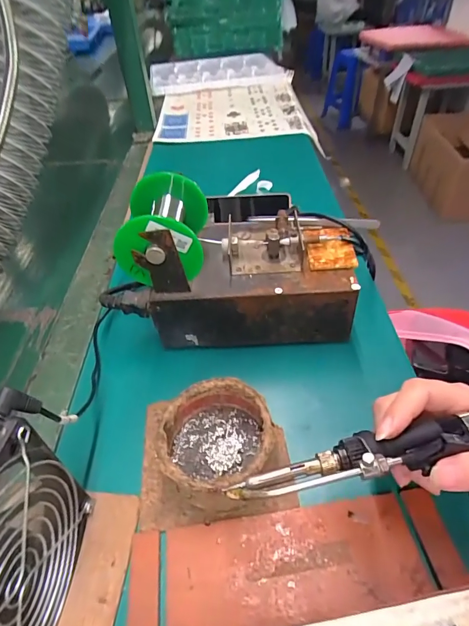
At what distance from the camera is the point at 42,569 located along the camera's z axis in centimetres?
19.9

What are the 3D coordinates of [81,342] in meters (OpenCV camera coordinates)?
(-0.156, 0.030, 0.380)

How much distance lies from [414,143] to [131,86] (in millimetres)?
2097

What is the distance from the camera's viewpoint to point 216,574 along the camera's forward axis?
9.00 inches

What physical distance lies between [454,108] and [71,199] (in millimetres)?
2480

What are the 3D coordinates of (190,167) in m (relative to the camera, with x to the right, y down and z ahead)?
(-0.096, -0.316, 0.810)

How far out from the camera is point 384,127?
2.370 metres

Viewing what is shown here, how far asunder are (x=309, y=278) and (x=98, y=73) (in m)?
1.652

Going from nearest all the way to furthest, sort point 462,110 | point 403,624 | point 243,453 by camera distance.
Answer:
point 403,624 → point 243,453 → point 462,110

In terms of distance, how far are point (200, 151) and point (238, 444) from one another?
650 mm

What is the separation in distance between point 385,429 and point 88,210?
0.801 m

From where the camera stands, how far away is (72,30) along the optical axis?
123.9 centimetres

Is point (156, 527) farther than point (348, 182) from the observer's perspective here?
No

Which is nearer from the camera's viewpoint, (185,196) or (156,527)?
(156,527)

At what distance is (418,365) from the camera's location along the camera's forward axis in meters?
0.608

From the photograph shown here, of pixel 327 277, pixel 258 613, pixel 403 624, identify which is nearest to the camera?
pixel 403 624

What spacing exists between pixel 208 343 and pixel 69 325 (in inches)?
6.21

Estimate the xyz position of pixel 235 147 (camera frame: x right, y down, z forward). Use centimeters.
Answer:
(0.3, -33.5, 75.6)

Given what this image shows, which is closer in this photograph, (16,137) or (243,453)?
(243,453)

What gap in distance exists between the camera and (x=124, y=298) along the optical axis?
13.42 inches

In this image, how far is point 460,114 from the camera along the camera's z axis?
7.328 feet

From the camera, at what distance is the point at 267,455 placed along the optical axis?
9.51 inches

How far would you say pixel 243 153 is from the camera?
2.585ft
